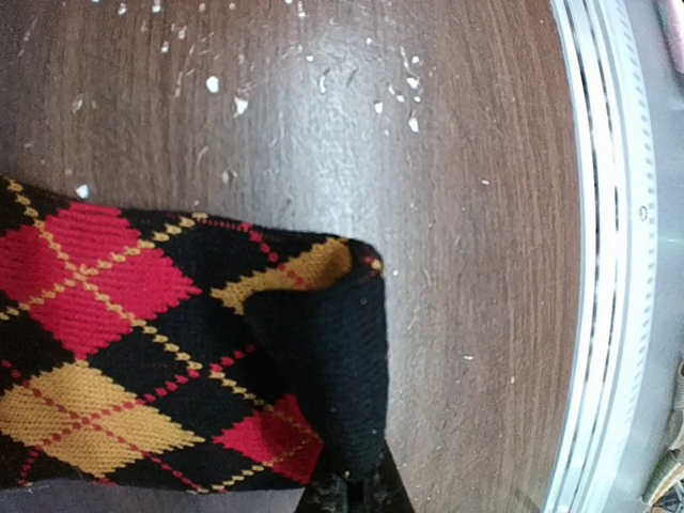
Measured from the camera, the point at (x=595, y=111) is 6.3 inches away.
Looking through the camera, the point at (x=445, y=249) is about 4.6 inches away.
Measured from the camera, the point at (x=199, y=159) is 3.2 inches away.
